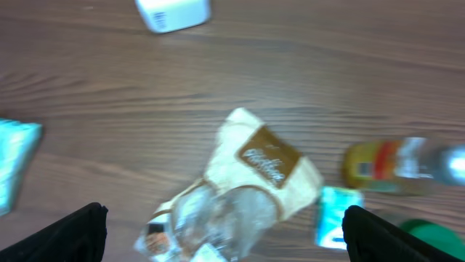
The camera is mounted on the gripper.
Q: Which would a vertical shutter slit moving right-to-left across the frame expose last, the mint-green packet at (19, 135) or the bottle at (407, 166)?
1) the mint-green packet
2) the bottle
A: 1
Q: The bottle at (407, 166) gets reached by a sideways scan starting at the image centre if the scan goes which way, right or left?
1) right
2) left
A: 1
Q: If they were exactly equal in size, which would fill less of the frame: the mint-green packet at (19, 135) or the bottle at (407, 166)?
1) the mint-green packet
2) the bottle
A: 1
